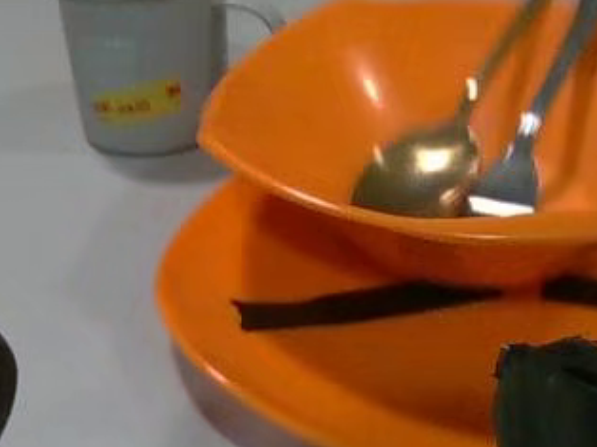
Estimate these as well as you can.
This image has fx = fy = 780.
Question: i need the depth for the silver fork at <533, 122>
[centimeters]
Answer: approx. 28.3 cm

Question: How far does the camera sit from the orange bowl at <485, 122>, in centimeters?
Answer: approx. 31.5 cm

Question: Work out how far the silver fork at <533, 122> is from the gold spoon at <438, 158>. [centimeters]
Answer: approx. 3.4 cm

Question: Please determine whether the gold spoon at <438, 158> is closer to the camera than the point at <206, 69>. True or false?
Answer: true

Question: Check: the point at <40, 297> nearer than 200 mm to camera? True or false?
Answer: false

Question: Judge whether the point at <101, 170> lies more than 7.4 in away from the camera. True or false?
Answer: true

